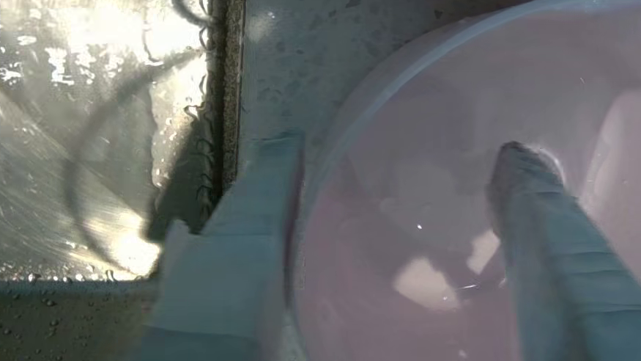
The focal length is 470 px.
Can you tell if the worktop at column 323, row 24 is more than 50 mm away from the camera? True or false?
true
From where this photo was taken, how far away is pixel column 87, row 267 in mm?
387 mm
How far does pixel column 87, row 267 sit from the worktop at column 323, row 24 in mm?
341 mm
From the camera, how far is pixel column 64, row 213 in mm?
369 mm
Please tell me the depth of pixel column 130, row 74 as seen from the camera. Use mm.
329 mm
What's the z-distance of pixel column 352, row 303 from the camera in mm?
133 mm
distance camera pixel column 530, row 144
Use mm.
141 mm
